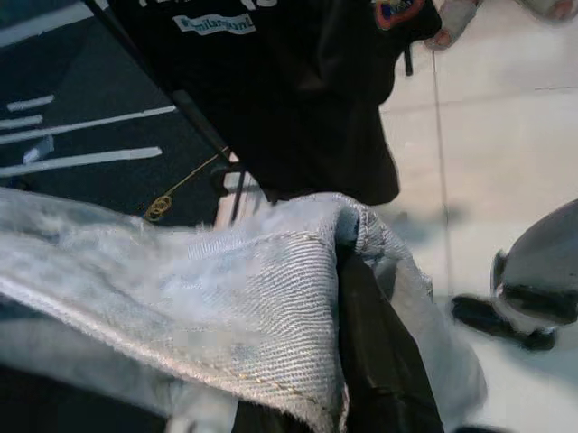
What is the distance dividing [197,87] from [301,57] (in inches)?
9.20

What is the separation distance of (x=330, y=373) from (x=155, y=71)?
0.712 meters

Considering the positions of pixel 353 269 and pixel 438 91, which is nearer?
pixel 353 269

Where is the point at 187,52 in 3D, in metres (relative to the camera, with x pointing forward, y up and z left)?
(0.596, 0.271, 0.173)

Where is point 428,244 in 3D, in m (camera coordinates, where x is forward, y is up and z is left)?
(0.911, -0.068, -0.341)

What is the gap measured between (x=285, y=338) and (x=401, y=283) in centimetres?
5.8

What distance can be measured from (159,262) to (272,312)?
2.83 inches

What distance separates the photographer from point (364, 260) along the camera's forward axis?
0.099 meters

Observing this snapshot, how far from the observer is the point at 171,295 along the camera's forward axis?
0.105 metres

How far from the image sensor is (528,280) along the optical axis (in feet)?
1.344

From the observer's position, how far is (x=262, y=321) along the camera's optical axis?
0.231 ft

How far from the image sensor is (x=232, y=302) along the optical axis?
8.2 cm

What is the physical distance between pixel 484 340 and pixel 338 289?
85.4 cm

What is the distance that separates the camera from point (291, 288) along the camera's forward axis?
0.074m

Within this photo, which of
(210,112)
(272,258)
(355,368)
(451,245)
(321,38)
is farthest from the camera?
(451,245)

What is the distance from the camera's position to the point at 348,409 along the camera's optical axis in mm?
61

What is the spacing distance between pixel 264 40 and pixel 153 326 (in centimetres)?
51.6

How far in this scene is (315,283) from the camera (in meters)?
0.073

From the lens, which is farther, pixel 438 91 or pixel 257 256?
pixel 438 91

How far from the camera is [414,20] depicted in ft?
1.362

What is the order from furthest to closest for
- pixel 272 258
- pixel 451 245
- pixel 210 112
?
pixel 451 245, pixel 210 112, pixel 272 258

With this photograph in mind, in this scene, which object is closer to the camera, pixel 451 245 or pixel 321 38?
pixel 321 38

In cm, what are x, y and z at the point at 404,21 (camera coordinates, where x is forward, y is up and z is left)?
(41.5, 22.5, -12.8)
